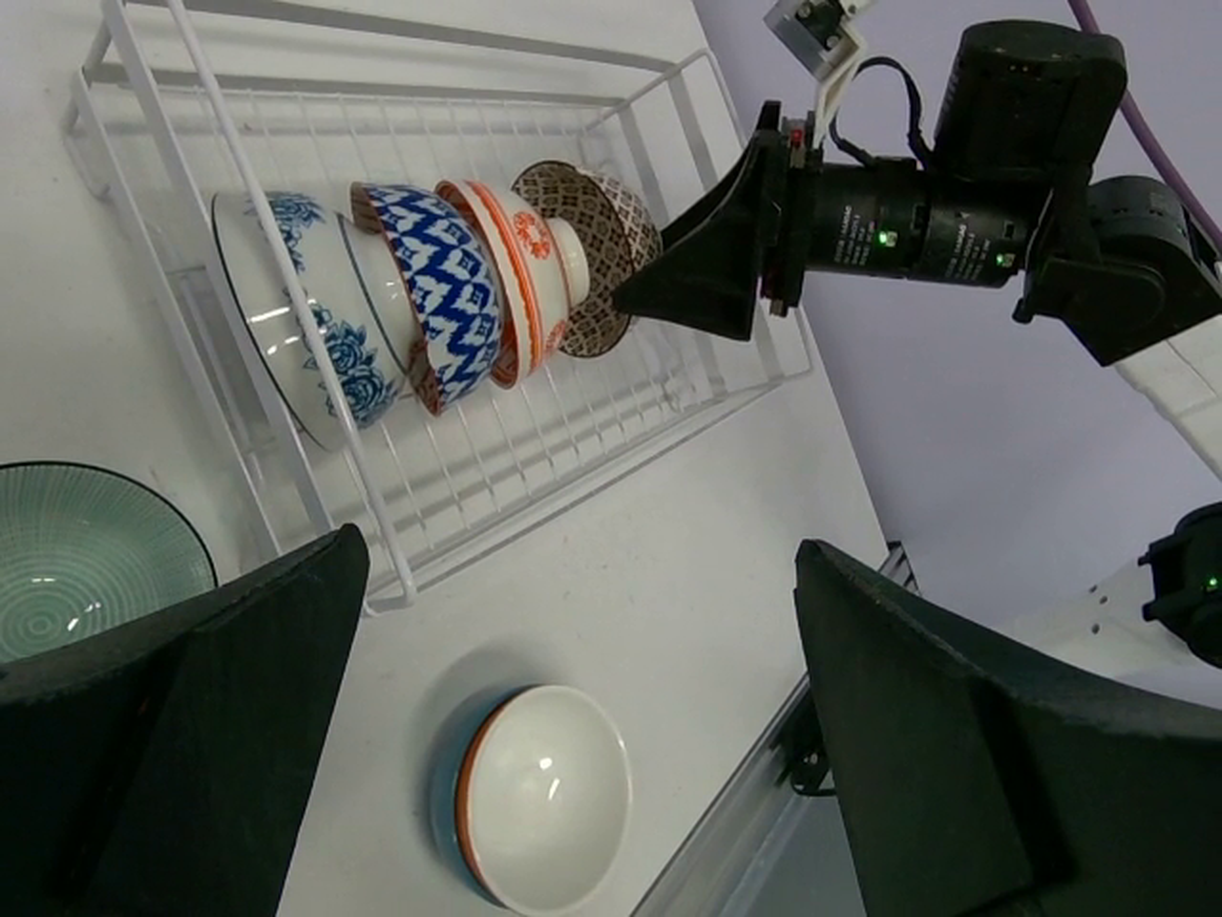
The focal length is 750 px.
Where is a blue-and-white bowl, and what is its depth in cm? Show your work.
Position in the image: (447, 268)
Edges: (404, 186), (475, 386)
Span in the image = √((475 - 404)² + (386 - 186)²) = 212 px
Real span ≈ 9.5 cm
Distance = focal length × real span / span in the image = 750 × 9.5 / 212 = 33.6 cm
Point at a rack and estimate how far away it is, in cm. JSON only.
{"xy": [167, 128], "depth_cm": 27.9}
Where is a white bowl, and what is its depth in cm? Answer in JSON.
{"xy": [545, 782], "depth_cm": 46.1}
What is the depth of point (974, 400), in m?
0.853
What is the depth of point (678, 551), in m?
0.628
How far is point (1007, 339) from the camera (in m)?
0.812
